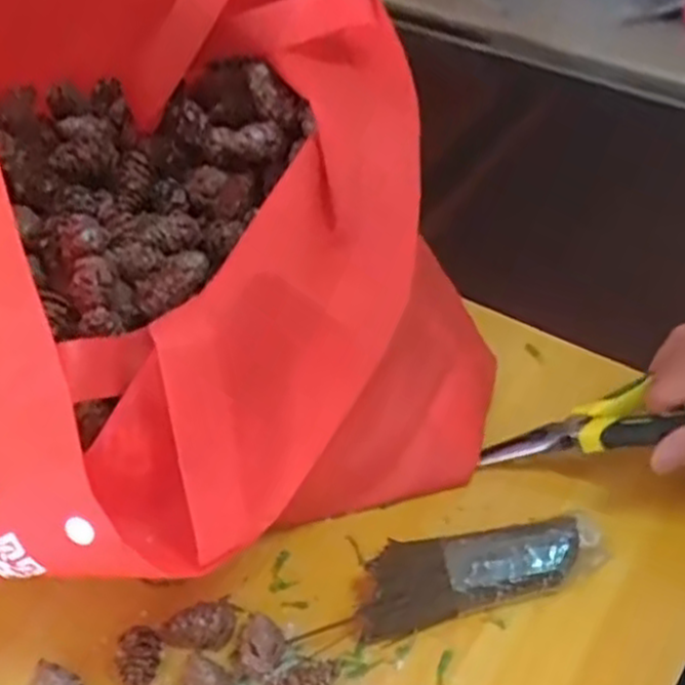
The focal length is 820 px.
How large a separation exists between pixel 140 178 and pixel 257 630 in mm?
277

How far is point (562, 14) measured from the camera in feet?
2.185

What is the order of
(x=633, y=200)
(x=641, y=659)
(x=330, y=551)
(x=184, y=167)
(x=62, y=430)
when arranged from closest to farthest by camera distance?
(x=62, y=430)
(x=641, y=659)
(x=330, y=551)
(x=184, y=167)
(x=633, y=200)

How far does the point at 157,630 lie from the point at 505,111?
547 mm

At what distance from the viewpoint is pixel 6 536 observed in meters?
0.324

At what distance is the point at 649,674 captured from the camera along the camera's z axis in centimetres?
37.7

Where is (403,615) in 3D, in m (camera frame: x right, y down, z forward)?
(0.031, 0.137, 0.395)

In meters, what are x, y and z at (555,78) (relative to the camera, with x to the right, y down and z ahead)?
(0.170, -0.205, 0.670)

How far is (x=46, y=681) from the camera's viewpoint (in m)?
0.390

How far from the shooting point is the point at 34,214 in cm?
49.0

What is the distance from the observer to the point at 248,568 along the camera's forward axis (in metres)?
0.439

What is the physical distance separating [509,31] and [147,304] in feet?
1.336

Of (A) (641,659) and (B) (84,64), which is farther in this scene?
(B) (84,64)

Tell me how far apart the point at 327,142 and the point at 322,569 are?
223 mm

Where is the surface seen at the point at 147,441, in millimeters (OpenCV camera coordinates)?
(-79, 42, 341)

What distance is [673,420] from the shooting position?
409mm

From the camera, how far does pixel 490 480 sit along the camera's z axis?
18.30 inches

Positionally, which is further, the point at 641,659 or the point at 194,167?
the point at 194,167

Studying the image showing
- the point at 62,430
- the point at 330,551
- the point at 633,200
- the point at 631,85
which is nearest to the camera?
the point at 62,430

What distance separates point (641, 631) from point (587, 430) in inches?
4.32

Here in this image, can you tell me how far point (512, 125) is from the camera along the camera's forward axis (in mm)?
767

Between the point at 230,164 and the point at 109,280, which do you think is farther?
the point at 230,164

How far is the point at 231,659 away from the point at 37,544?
12.9 centimetres
